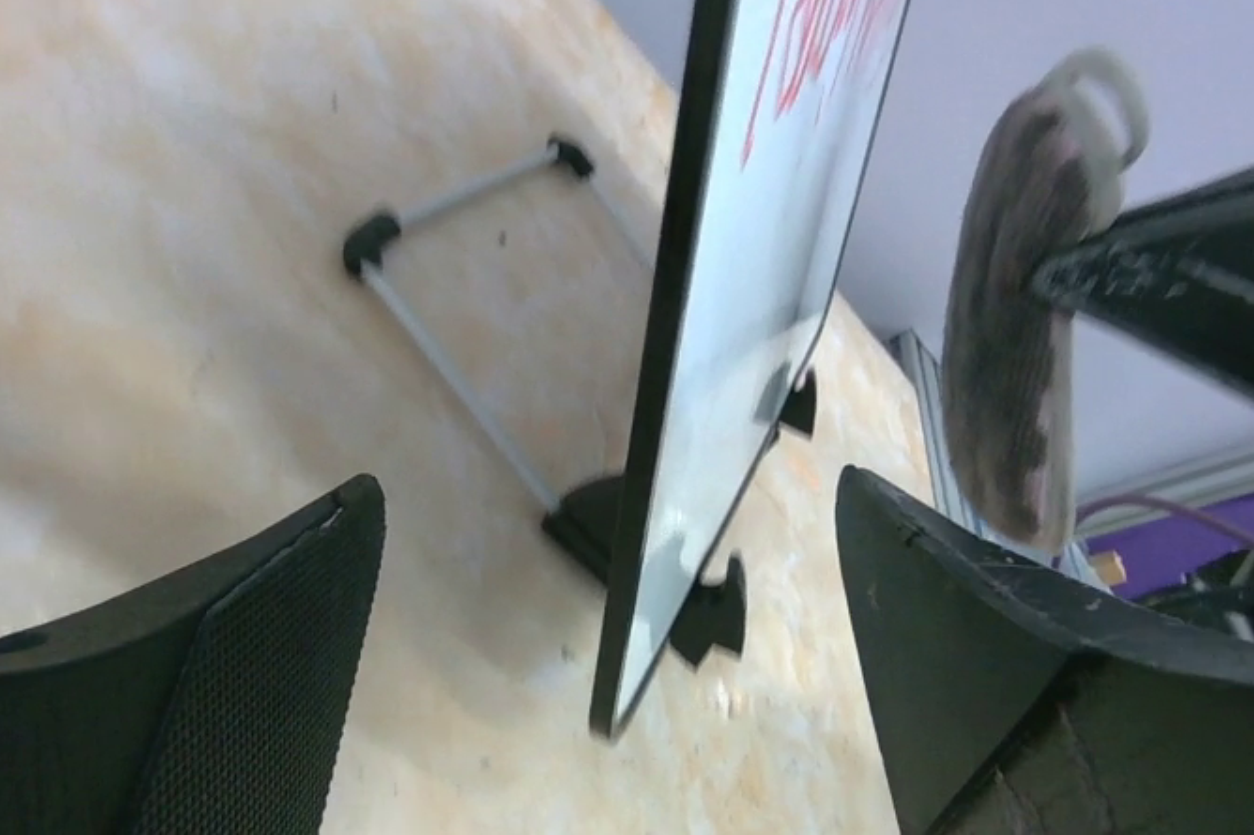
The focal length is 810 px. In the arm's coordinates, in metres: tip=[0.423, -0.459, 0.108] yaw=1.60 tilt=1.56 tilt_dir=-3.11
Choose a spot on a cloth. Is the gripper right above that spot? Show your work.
Cloth: at (1012, 310)
Where the gripper would land: (368, 621)
Error right in the picture ≈ 0.106 m
Error up in the picture ≈ 0.083 m
Picture right, in the arm's axes = (cos(yaw), sin(yaw)) = (cos(1.60), sin(1.60)) = (-0.029, 1.000)
Picture up, in the arm's axes = (-sin(yaw), cos(yaw)) = (-1.000, -0.029)
Move = error right × picture right + error up × picture up = 0.106 × (-0.029, 1.000) + 0.083 × (-1.000, -0.029) = (-0.086, 0.104) m
New position = tip + move = (0.423, -0.459) + (-0.086, 0.104) = (0.337, -0.355) m
Length of the move = √((-0.086)² + 0.104²) = 0.135 m
Lined up (within 0.02 m)? 0.135 ≥ 0.02, so no
